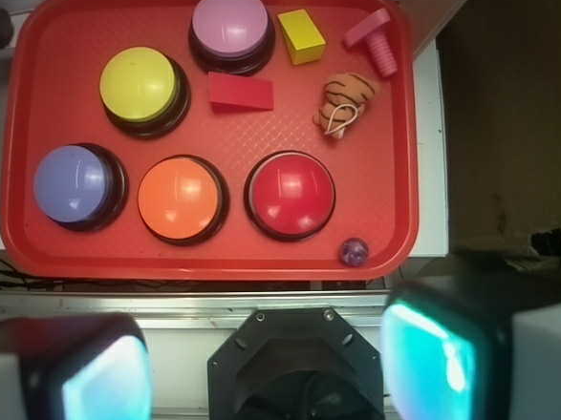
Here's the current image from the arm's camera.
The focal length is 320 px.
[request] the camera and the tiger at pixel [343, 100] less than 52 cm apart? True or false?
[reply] true
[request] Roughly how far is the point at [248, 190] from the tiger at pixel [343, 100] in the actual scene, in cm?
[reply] 12.1 cm
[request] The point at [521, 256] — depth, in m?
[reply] 0.328 m
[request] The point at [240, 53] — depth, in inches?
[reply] 11.7 in
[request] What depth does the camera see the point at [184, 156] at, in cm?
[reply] 29.9 cm
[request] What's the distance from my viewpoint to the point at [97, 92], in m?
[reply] 0.314 m
